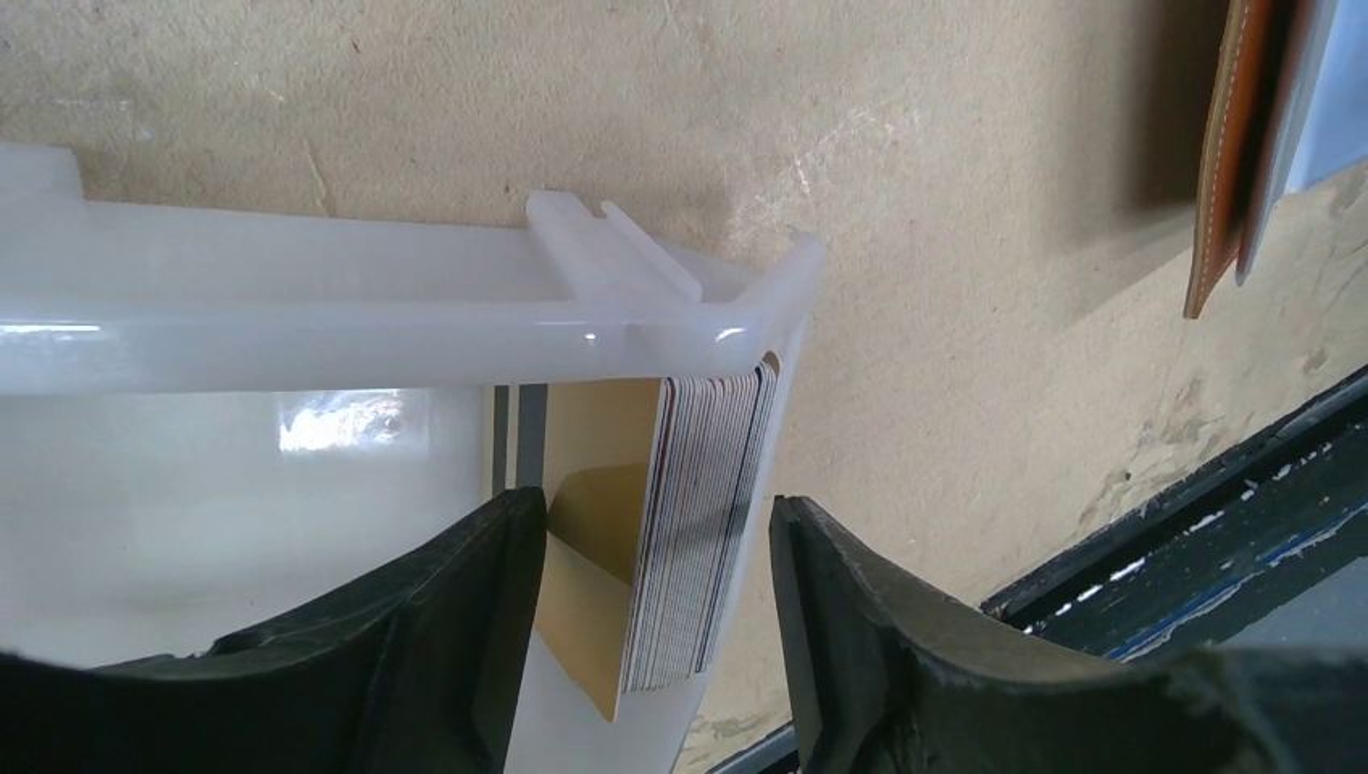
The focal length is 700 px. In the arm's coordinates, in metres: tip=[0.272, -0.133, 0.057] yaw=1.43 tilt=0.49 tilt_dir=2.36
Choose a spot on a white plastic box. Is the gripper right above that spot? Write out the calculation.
White plastic box: at (183, 434)
Going straight down, the gripper lands at: (657, 506)
Gap right in the picture ≈ -0.098 m
Gap up in the picture ≈ 0.008 m
Picture right, in the arm's axes = (cos(yaw), sin(yaw)) = (cos(1.43), sin(1.43)) = (0.140, 0.990)
Picture up, in the arm's axes = (-sin(yaw), cos(yaw)) = (-0.990, 0.140)
Move = gap right × picture right + gap up × picture up = -0.098 × (0.140, 0.990) + 0.008 × (-0.990, 0.140) = (-0.022, -0.096) m
Goal = tip + move = (0.272, -0.133) + (-0.022, -0.096) = (0.250, -0.229) m
Length of the move = √((-0.022)² + (-0.096)²) = 0.098 m
Lined up (within 0.02 m)? 0.098 ≥ 0.02, so no
